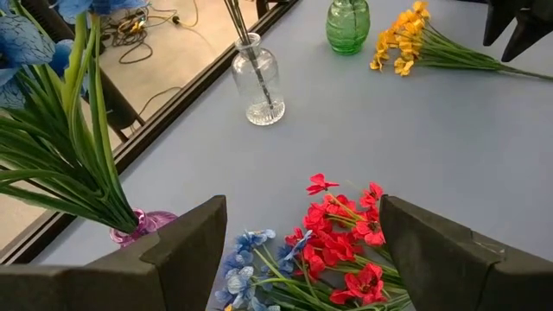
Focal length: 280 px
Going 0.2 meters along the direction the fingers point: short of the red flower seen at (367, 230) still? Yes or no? No.
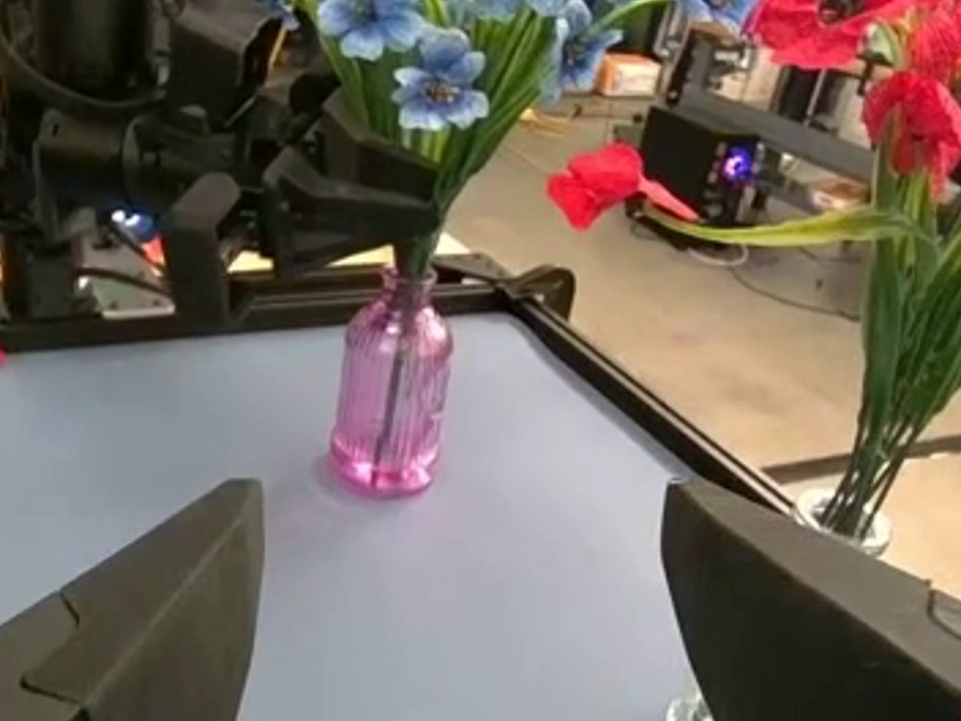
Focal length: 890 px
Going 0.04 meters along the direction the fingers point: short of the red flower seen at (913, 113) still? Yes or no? Yes.
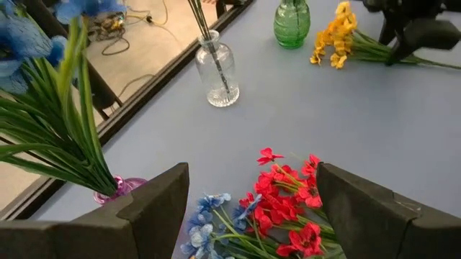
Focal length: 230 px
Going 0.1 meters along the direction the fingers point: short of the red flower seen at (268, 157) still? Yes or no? Yes.
